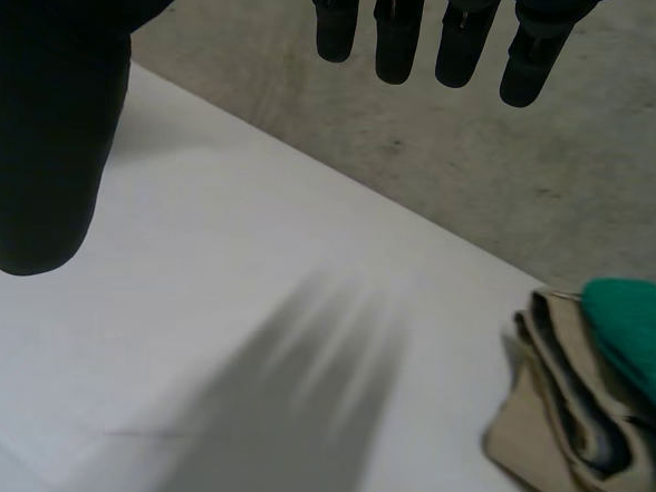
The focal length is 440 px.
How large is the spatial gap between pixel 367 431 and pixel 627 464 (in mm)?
137

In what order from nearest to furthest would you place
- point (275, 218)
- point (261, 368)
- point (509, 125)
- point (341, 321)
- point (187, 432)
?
point (187, 432) < point (261, 368) < point (341, 321) < point (275, 218) < point (509, 125)

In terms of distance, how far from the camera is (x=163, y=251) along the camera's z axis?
1.065 ft

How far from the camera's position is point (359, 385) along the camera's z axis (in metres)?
0.286

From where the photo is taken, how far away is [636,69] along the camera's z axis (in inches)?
20.49

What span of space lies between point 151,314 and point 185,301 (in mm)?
27

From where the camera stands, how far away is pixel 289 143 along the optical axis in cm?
67.5

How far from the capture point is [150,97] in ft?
1.995

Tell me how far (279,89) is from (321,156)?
0.394 ft

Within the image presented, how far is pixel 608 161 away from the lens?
1.834 ft

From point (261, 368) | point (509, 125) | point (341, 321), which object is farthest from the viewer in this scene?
point (509, 125)

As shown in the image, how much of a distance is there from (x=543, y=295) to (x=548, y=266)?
30.0 centimetres

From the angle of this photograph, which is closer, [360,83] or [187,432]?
[187,432]

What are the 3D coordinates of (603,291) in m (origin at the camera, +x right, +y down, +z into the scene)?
(0.202, 0.033, 0.327)

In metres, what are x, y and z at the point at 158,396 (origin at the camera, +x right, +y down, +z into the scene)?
(-0.085, 0.076, 0.220)

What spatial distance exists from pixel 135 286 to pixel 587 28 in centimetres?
57.1

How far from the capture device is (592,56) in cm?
52.9

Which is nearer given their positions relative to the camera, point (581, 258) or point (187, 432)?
point (187, 432)

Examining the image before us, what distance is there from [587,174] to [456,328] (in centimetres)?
32.5

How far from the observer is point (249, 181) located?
0.497 meters

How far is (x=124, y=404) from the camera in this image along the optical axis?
209 mm

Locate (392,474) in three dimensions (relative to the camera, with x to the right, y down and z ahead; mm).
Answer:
(34, 122, 237)

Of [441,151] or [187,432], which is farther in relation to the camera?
[441,151]
